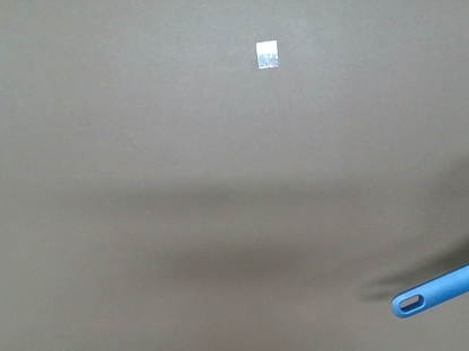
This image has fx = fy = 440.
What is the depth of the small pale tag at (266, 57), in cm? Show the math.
Actual size ~ 3.1 cm
Edge pixels: (265, 41), (268, 67)
Size in pixels = sqrt((268 - 265)**2 + (67 - 41)**2) = 26 px
Distance = focal length * actual size / size in pixels = 440 * 3.1 / 26 = 52.5 cm
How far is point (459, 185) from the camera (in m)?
0.553
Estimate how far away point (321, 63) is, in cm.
52.3
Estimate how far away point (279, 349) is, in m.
0.612
